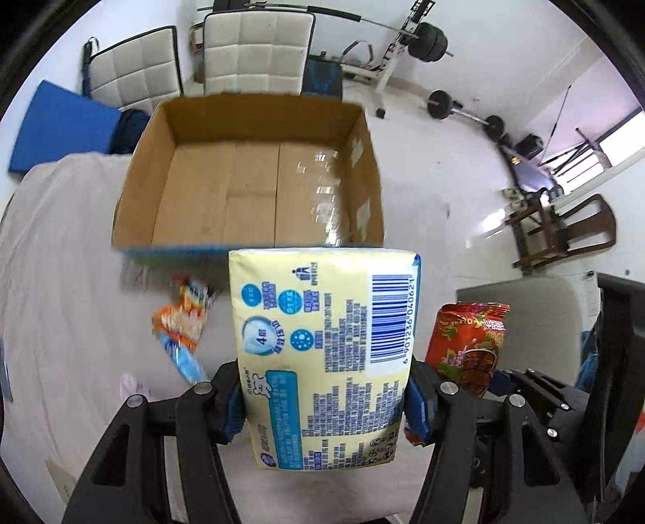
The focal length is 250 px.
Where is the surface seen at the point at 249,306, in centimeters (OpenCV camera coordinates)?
(-2.3, 1.0, 7.2)

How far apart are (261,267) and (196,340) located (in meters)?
0.290

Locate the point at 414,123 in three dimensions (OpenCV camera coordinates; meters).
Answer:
(0.703, -1.192, 1.582)

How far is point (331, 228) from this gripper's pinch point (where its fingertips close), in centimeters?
26.5

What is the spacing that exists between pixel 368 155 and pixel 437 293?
25.6 centimetres

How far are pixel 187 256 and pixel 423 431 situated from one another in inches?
11.98

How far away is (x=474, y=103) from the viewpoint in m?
1.657

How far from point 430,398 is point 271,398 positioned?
0.178 ft

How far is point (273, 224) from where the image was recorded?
1.165 ft

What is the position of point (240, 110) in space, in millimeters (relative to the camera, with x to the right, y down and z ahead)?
(-125, -245, 293)

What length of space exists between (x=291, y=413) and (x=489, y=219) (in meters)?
1.980

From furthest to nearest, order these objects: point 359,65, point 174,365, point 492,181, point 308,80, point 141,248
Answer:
point 492,181 > point 359,65 > point 308,80 > point 174,365 > point 141,248

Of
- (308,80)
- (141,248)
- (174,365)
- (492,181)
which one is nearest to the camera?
(141,248)

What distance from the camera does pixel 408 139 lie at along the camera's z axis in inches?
59.23

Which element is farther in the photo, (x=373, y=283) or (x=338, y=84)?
(x=338, y=84)

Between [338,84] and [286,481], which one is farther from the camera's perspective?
[338,84]

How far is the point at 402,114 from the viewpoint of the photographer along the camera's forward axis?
1579 millimetres

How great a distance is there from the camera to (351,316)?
7.4cm

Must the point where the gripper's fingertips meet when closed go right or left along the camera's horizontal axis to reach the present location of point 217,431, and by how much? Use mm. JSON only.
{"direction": "left", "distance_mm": 32}

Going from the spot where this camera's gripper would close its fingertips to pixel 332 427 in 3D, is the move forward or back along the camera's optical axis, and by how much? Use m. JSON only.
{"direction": "back", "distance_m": 0.052}

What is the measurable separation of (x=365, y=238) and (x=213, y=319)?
0.773 feet

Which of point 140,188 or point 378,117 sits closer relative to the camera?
point 140,188

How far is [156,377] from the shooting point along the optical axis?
26.7 cm

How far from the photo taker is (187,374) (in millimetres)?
280

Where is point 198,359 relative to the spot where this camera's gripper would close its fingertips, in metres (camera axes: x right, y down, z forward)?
(-0.172, 0.080, 0.161)

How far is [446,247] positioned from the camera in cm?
42.8

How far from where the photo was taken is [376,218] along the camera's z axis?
0.303 metres
